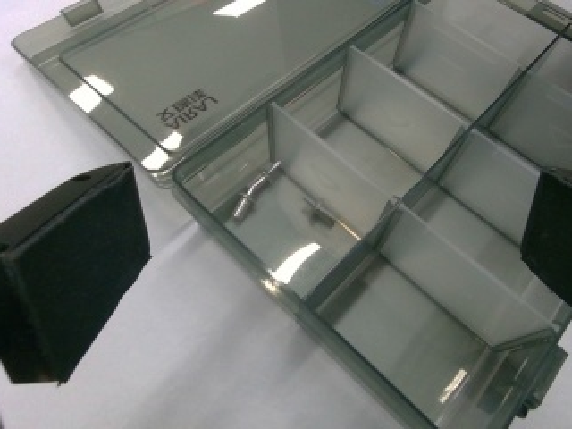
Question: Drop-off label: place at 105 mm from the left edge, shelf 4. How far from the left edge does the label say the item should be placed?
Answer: The label says 105 mm from the left edge.

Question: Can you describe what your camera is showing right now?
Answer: I see an open, translucent grey-green plastic organizer with dividers on a white surface, with a small bent metal piece in one compartment and my dark gripper fingers at the edges.

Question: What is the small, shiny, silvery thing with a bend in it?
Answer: It looks like a small bent metal pin or fitting.

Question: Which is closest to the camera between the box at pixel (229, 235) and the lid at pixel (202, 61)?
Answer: the box

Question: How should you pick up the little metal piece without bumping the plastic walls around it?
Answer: I should come down from above with my fingers only slightly open, grip it gently, and lift it straight up clear of the dividers.

